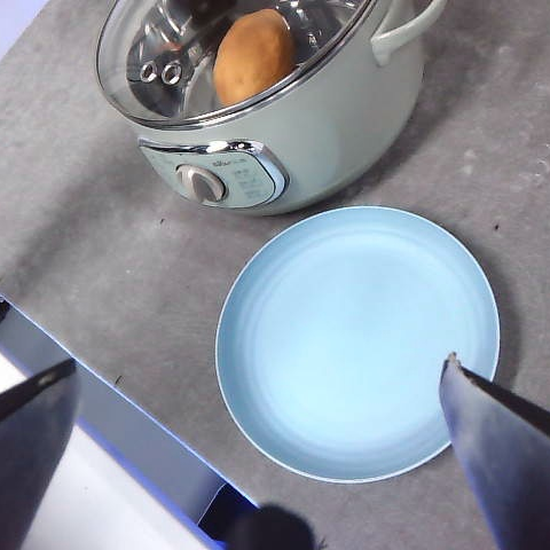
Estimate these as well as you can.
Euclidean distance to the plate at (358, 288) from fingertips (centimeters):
27
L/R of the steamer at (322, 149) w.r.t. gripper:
right
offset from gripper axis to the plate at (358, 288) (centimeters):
right 7; down 8
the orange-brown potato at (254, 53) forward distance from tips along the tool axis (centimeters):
32
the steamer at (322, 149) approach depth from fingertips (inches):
10
